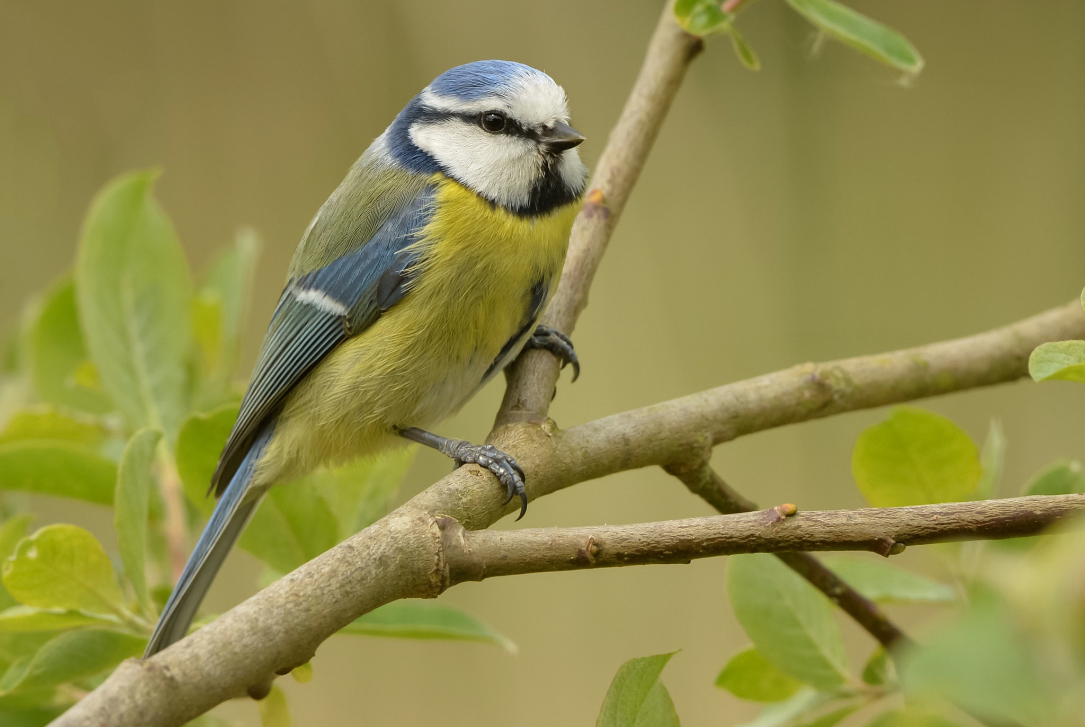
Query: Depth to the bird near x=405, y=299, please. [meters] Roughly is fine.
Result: That's 0.24 m.
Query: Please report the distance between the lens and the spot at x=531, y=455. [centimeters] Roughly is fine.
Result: The spot at x=531, y=455 sits about 20 cm away.
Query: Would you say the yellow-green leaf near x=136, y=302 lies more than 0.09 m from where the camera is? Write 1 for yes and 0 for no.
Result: 1
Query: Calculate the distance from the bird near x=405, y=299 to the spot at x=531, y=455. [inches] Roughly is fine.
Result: Around 2 in, point to point.
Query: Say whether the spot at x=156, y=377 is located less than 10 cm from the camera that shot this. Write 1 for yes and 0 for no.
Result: 0
